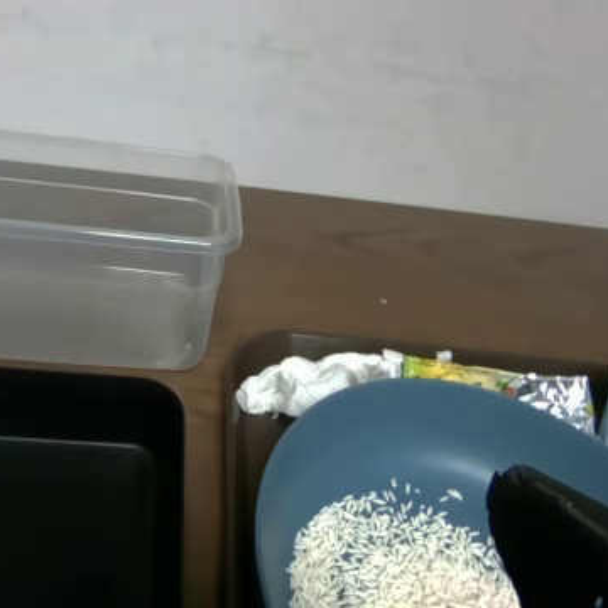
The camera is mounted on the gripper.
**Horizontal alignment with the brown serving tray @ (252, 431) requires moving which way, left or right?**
Right.

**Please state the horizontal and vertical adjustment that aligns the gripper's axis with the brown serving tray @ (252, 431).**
14 millimeters to the right, 130 millimeters down.

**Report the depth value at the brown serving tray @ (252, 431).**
Roughly 312 millimeters.

